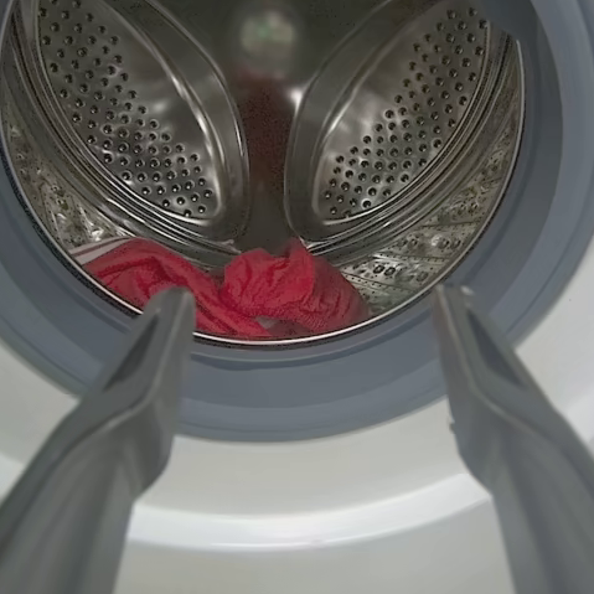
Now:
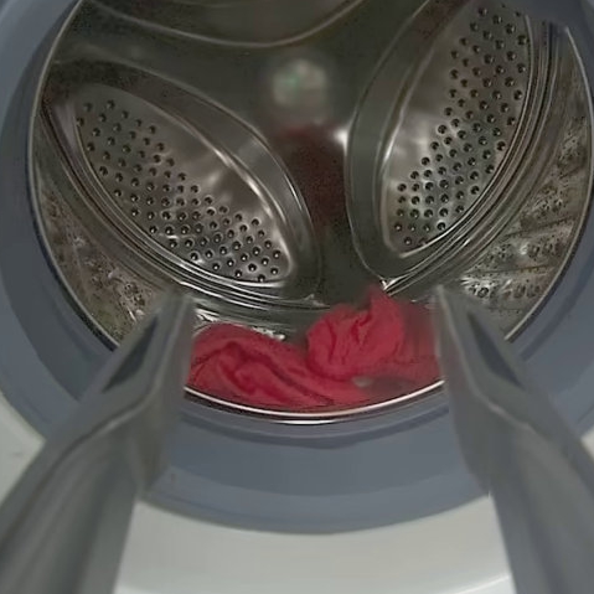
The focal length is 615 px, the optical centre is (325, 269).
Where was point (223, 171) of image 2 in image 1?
[174, 100]
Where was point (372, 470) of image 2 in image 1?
[262, 392]
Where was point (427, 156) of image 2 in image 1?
[369, 136]
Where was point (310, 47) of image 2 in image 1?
[286, 2]
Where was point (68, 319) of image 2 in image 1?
[5, 191]
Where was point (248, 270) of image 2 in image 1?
[176, 203]
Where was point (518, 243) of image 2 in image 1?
[431, 234]
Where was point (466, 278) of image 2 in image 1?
[379, 256]
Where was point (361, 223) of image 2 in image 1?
[295, 184]
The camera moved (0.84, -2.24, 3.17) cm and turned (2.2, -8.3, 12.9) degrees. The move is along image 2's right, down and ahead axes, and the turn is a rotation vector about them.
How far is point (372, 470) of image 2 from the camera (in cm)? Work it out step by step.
Same point in image 1: (262, 392)
Lens distortion: small
With the camera's turn undone = (262, 392) rotated by (-2.2, 8.3, -12.9) degrees = (382, 418)
Disparity in y = 418 - 470 = -52 px
Pixels from centre = 418 - 269 = 149 px
Depth = (focal length * move down - pixels from centre * move ahead) / disparity = (615 * (-2.24) - 149 * 3.17) / (-52) = (-1377.6 - 472.33) / (-52) = -1849.93 / (-52) = 35.6 cm
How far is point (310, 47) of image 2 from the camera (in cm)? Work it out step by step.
Same point in image 1: (286, 2)
Lens distortion: small
With the camera's turn undone = (286, 2) rotated by (-2.2, 8.3, -12.9) degrees = (320, 36)
Disparity in y = 36 - 47 = -11 px
Pixels from centre = 36 - 269 = -233 px
Depth = (focal length * move down - pixels from centre * move ahead) / disparity = (615 * (-2.24) - (-233) * 3.17) / (-11) = (-1377.6 - (-738.61)) / (-11) = -638.99 / (-11) = 58.1 cm
